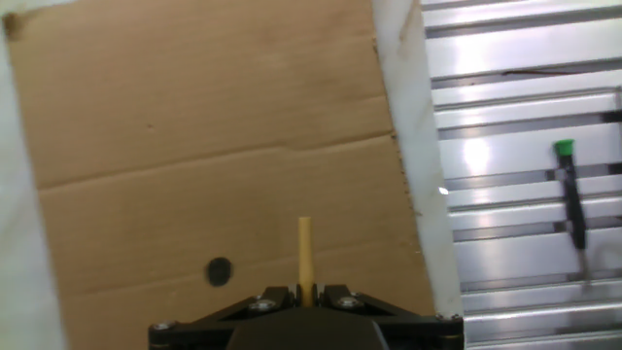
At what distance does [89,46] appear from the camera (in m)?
0.35

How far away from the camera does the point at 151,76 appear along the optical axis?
346 millimetres

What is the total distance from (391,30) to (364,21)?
0.88 inches

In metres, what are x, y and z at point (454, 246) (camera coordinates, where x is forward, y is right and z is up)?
(0.340, 0.109, -0.058)

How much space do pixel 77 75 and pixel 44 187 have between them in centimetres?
9.3

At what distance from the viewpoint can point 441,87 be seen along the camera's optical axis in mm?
344

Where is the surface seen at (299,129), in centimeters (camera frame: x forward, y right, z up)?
(33.9, -1.1, 3.2)

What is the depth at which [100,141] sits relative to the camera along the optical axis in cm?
34.8

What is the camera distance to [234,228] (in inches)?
13.42

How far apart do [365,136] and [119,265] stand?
0.715ft

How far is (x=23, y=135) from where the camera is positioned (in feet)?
1.16

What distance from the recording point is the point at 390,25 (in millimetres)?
343

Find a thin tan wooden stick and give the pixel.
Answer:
[305, 254]

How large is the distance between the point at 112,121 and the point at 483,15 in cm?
30.2

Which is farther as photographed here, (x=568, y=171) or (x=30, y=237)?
(x=30, y=237)

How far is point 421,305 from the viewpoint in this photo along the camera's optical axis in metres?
0.33
